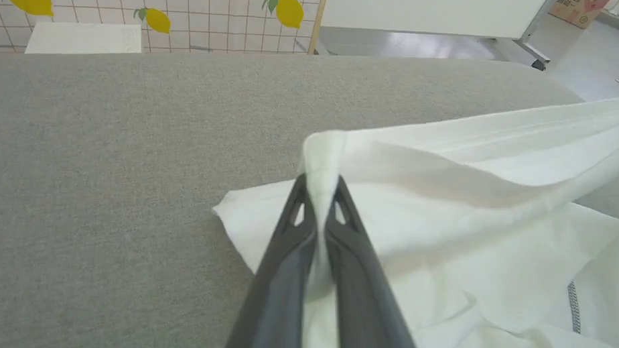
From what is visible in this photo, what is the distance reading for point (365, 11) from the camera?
3.767 ft

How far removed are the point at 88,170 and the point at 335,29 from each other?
109.9cm

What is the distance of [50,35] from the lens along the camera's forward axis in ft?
2.265

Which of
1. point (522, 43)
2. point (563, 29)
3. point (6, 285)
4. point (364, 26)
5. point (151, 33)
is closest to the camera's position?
point (6, 285)

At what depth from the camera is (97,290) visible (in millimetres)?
202

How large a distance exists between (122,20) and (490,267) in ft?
2.927

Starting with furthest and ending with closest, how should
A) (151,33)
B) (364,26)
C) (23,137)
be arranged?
(364,26)
(151,33)
(23,137)

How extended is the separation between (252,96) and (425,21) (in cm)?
117.4

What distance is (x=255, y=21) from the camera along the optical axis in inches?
34.16

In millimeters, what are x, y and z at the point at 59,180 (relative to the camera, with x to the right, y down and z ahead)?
(-188, 5, 241)

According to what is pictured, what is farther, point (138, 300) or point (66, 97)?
point (66, 97)

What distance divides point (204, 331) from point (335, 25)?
1154mm

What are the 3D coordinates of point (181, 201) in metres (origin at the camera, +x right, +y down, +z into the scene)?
(-0.098, 0.021, 0.251)

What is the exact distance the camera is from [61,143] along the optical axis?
0.262m

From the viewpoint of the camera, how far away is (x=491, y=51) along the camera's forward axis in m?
1.515

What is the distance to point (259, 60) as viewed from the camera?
16.15 inches

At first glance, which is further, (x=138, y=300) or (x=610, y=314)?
(x=610, y=314)

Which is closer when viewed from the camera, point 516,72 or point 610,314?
point 610,314

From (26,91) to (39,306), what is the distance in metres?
0.215

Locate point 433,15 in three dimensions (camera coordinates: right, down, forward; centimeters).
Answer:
(48.5, -62.4, 125.5)

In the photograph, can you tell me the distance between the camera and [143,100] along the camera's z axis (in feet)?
1.029

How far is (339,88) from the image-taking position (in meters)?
0.395

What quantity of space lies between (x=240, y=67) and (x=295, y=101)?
9.0 cm
